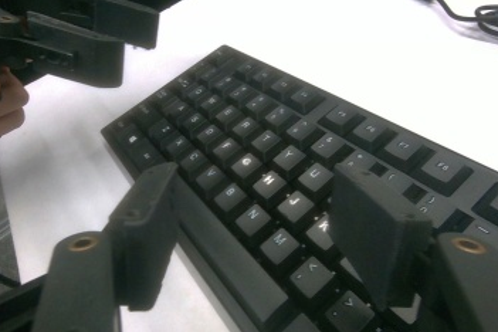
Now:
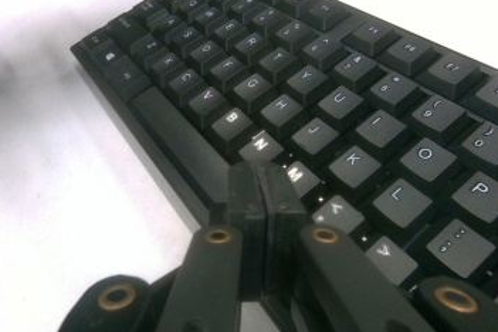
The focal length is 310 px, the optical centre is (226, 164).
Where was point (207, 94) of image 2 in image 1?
[211, 171]
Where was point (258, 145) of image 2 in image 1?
[251, 215]
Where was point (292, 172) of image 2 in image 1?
[277, 238]
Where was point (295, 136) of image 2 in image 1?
[280, 207]
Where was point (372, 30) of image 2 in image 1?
[341, 114]
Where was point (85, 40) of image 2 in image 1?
[112, 124]
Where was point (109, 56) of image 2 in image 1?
[132, 138]
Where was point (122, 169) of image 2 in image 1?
hidden
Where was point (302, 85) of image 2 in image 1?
[286, 163]
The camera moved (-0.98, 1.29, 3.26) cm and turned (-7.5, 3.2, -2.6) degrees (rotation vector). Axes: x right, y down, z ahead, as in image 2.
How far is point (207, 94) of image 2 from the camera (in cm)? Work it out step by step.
In image 1: (211, 171)
Lens distortion: small
Corrected for the turn = (211, 171) rotated by (7.5, -3.2, 2.6) degrees = (194, 129)
Parallax in y = 129 - 94 = 35 px
Pixels from centre = 129 - 164 = -35 px
Depth = (focal length · move down - pixels from centre · move ahead) / parallax = (310 · 1.29 - (-35) · 3.26) / 35 = (399.9 - (-114.1)) / 35 = 514 / 35 = 14.7 cm
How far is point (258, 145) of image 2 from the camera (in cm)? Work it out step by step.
In image 1: (251, 215)
Lens distortion: small
Corrected for the turn = (251, 215) rotated by (7.5, -3.2, 2.6) degrees = (232, 175)
Parallax in y = 175 - 145 = 30 px
Pixels from centre = 175 - 164 = 11 px
Depth = (focal length · move down - pixels from centre · move ahead) / parallax = (310 · 1.29 - 11 · 3.26) / 30 = (399.9 - 35.86) / 30 = 364.04 / 30 = 12.1 cm
